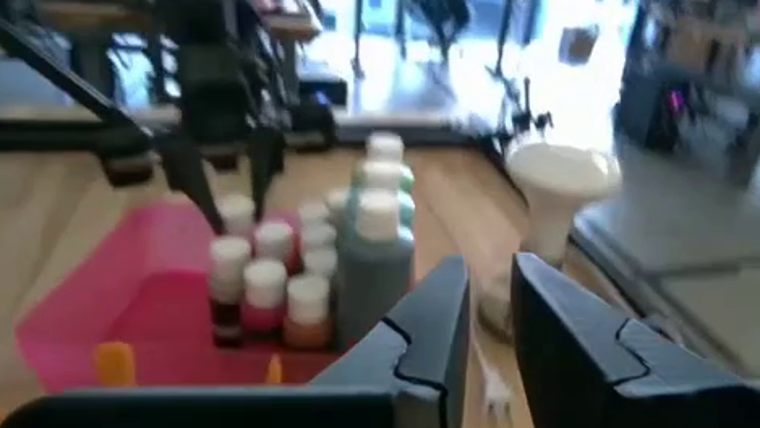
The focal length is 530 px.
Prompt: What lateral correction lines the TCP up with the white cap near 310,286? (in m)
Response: 0.102 m to the left

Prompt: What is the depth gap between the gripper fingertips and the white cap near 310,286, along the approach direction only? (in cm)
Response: ~20.5 cm

